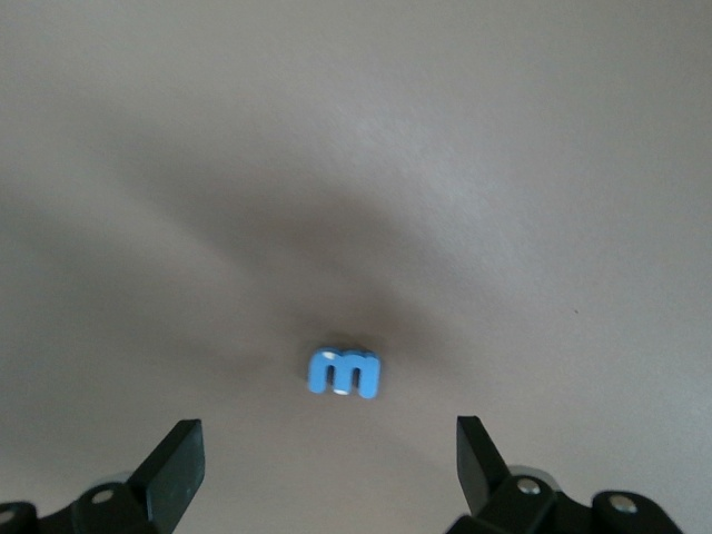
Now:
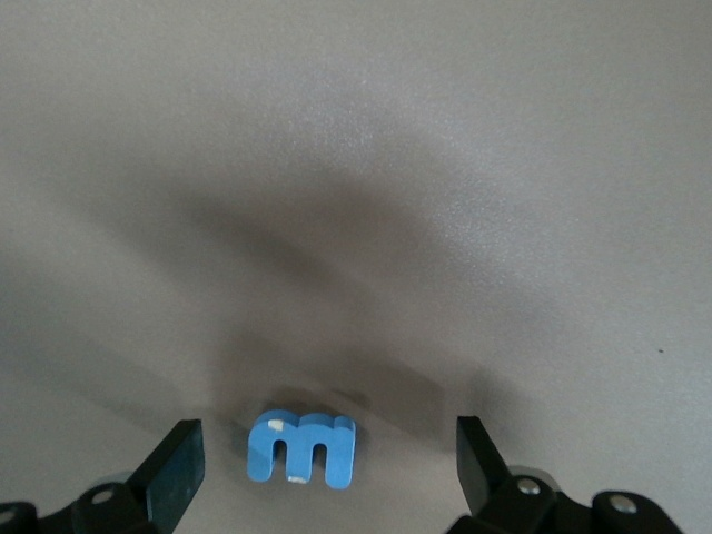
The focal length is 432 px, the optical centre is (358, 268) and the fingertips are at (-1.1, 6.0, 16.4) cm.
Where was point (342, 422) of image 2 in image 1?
[370, 355]
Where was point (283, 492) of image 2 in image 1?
[332, 400]
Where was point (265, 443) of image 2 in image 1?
[320, 367]
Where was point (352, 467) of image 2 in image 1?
[377, 384]
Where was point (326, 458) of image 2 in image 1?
[359, 378]
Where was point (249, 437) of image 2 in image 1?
[310, 363]
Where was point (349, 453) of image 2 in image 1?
[375, 375]
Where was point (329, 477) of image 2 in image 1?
[362, 390]
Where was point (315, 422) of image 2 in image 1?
[353, 354]
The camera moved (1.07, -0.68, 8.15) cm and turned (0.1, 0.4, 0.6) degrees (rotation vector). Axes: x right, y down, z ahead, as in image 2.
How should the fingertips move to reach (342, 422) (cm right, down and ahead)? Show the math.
Match in image 1: (370, 355)
Lens distortion: small
Without the rotation = (370, 355) rotated by (-0.1, -0.4, -0.6) degrees = (368, 356)
Disparity in y = 356 - 422 = -66 px
Pixels from centre = 356 - 268 = 88 px
Depth = (focal length * move down - pixels from centre * move ahead) / disparity = (432 * (-0.68) - 88 * 8.15) / (-66) = (-293.76 - 717.2) / (-66) = -1010.96 / (-66) = 15.3 cm
Right of the camera = (x - centre x) * depth / focal length = (342 - 358) * 15.3 / 432 = -0.6 cm
Down from the camera = (y - centre y) * depth / focal length = (422 - 268) * 15.3 / 432 = 5.5 cm
From the fingertips = (right, down, depth) - fingertips = (-0.6, 5.5, 15.3) - (-1.1, 6.0, 16.4) = (0.5, -0.5, -1.1) cm
If I closed now, would that point be between the fingertips? yes
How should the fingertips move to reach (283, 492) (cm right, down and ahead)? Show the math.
Match in image 1: (332, 400)
Lens distortion: small
Without the rotation = (332, 400) rotated by (-0.1, -0.4, -0.6) degrees = (330, 401)
Disparity in y = 401 - 492 = -91 px
Pixels from centre = 401 - 268 = 133 px
Depth = (focal length * move down - pixels from centre * move ahead) / disparity = (432 * (-0.68) - 133 * 8.15) / (-91) = (-293.76 - 1083.95) / (-91) = -1377.71 / (-91) = 15.1 cm
Right of the camera = (x - centre x) * depth / focal length = (283 - 358) * 15.1 / 432 = -2.6 cm
Down from the camera = (y - centre y) * depth / focal length = (492 - 268) * 15.1 / 432 = 7.8 cm
From the fingertips = (right, down, depth) - fingertips = (-2.6, 7.8, 15.1) - (-1.1, 6.0, 16.4) = (-1.5, 1.8, -1.3) cm
If I closed now, would that point be between the fingertips? maybe
